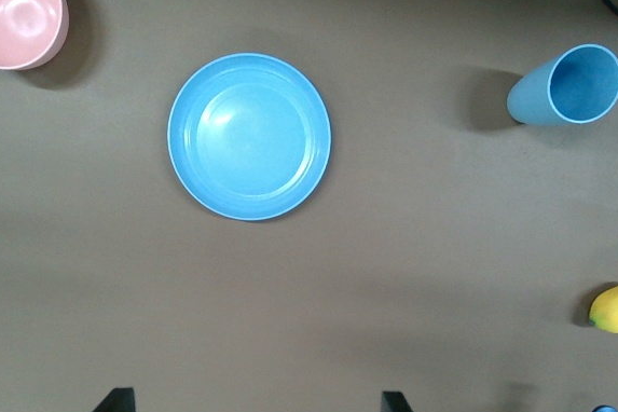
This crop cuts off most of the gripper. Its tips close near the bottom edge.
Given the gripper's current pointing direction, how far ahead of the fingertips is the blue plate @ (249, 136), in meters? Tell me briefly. Around 0.383 m to go.
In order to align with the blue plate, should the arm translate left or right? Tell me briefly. Should be left.
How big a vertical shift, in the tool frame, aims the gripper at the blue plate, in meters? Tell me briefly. A correction of 0.158 m up.
